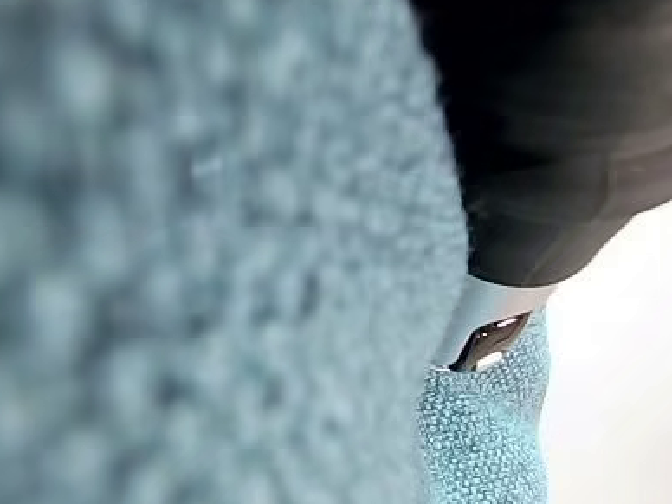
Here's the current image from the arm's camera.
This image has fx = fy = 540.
In this image, the depth of the spot at pixel (342, 300) is roughly 7 cm.
The range offset of the spot at pixel (406, 47) beyond the spot at pixel (2, 480) is 2 cm.
Along the camera's viewing axis, the spot at pixel (347, 220) is 6 cm out.
Relative to the camera, the spot at pixel (591, 89) sits at a depth of 7 cm.
The estimated depth of the spot at pixel (38, 210) from the camera is 4 cm.
Judging by eye, the spot at pixel (582, 4) is 6 cm from the camera.
